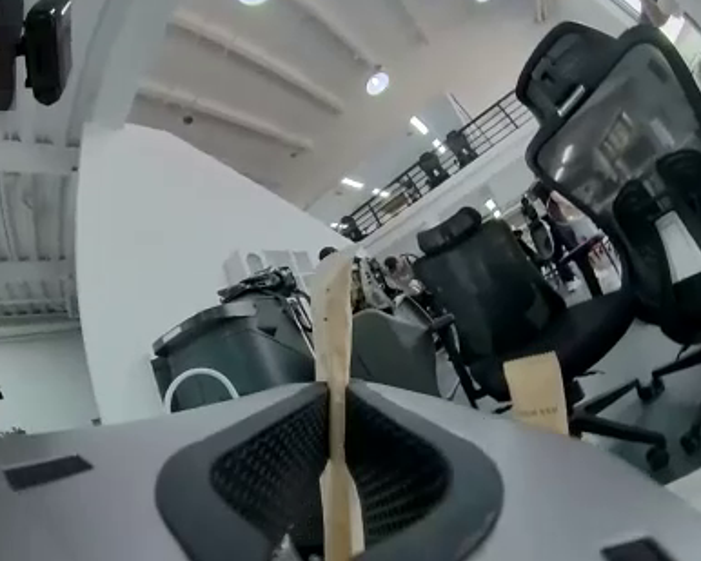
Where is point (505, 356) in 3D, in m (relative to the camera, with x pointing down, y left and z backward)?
(0.263, -0.517, -0.850)

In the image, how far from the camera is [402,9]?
370.2cm

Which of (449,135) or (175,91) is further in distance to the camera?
(449,135)

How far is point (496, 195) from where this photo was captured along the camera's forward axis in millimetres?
4598

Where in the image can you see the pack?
(335,324)

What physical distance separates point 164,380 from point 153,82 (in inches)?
208.21

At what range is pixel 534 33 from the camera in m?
3.468

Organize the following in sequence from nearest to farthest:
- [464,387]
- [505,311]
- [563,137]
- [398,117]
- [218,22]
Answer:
[563,137] < [464,387] < [505,311] < [218,22] < [398,117]

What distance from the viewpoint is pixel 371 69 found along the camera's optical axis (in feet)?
16.017

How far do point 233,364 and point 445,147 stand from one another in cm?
557.7

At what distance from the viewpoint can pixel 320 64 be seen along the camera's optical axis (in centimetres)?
446.6

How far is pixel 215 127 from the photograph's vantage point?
4699 millimetres

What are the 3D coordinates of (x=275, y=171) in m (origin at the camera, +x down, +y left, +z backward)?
(-2.667, 1.863, -6.251)

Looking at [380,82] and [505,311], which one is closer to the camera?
[505,311]

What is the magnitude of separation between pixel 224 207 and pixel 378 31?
185.61 inches

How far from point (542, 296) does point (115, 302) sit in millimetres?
1911

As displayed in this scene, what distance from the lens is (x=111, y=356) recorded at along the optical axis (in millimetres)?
903

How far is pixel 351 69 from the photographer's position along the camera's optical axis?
4773 millimetres
